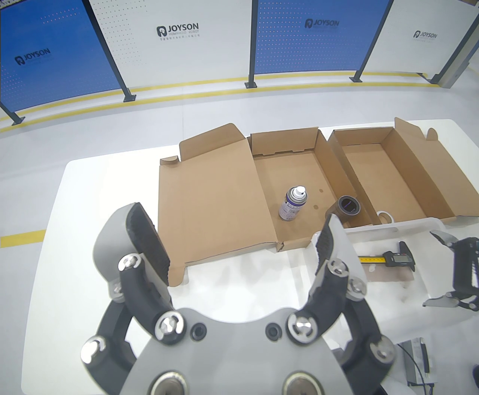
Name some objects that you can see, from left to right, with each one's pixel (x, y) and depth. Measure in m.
1. open cardboard box: [225, 195], 0.441 m
2. spray can: [296, 197], 0.367 m
3. open cardboard box: [399, 171], 0.526 m

